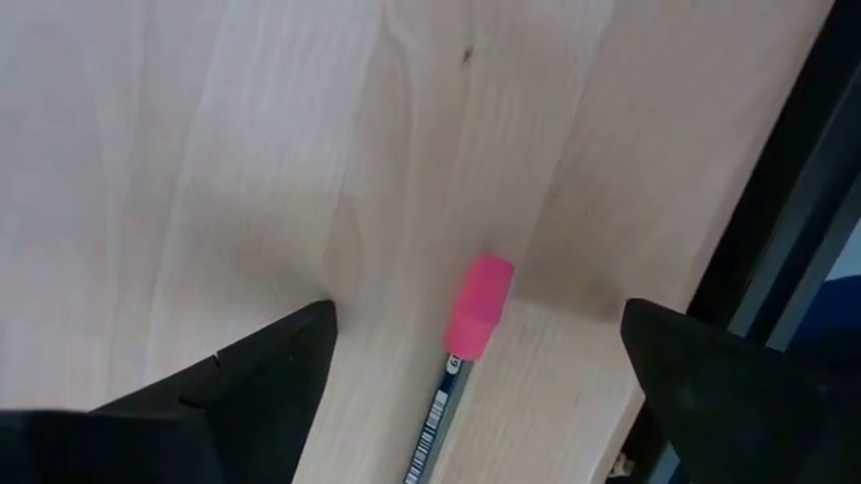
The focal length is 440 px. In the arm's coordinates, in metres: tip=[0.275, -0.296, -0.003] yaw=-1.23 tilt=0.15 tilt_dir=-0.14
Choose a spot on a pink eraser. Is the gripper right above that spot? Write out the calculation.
Pink eraser: at (480, 305)
Where the gripper would land: (475, 322)
Gap right in the image ≈ 0.001 m
Gap up in the image ≈ 0.005 m
Image right, in the arm's axes = (cos(yaw), sin(yaw)) = (cos(-1.23), sin(-1.23)) = (0.334, -0.942)
Image up, in the arm's axes = (-sin(yaw), cos(yaw)) = (0.942, 0.334)
Move = gap right × image right + gap up × image up = 0.001 × (0.334, -0.942) + 0.005 × (0.942, 0.334) = (0.005, 0.001) m
Goal = tip + move = (0.275, -0.296) + (0.005, 0.001) = (0.280, -0.295) m
Length of the move = √(0.005² + 0.001²) = 0.005 m
Lined up (within 0.02 m)? 0.005 < 0.02, so yes
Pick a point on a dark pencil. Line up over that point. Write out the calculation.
Dark pencil: at (441, 402)
Where the gripper would land: (475, 322)
Gap right in the image ≈ -0.008 m
Gap up in the image ≈ -0.024 m
Image right, in the arm's axes = (cos(yaw), sin(yaw)) = (cos(-1.23), sin(-1.23)) = (0.334, -0.942)
Image up, in the arm's axes = (-sin(yaw), cos(yaw)) = (0.942, 0.334)
Move = gap right × image right + gap up × image up = -0.008 × (0.334, -0.942) + (-0.024) × (0.942, 0.334) = (-0.025, 0.000) m
Goal = tip + move = (0.275, -0.296) + (-0.025, 0.000) = (0.250, -0.296) m
Length of the move = √((-0.025)² + 0.000²) = 0.025 m
Lined up before the move (within 0.02 m)? 0.025 ≥ 0.02, so no
